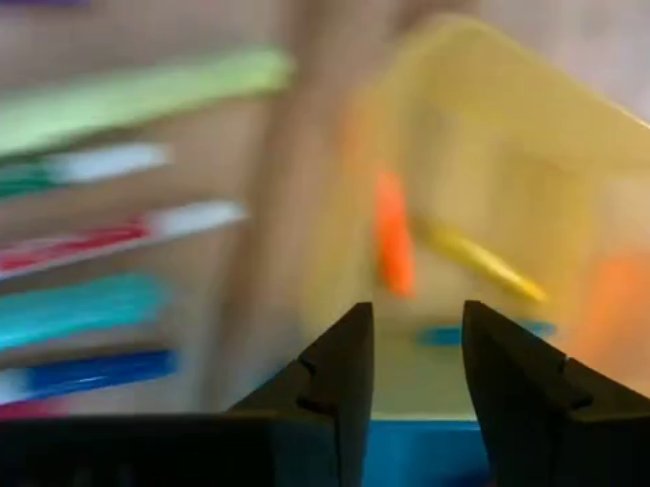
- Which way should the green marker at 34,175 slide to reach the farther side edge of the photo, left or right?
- right
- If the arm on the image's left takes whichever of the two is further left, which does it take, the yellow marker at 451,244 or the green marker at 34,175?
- the green marker
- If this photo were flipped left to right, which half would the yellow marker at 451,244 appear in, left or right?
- left
